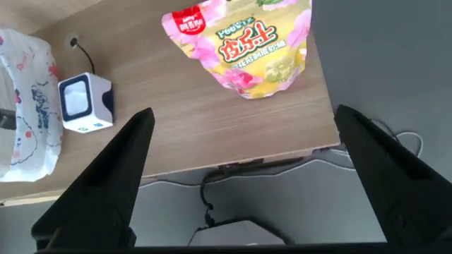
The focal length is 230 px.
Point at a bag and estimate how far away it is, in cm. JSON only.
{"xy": [244, 35], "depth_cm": 28.6}
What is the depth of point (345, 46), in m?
1.098
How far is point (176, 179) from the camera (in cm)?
124.4
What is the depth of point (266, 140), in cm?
40.5
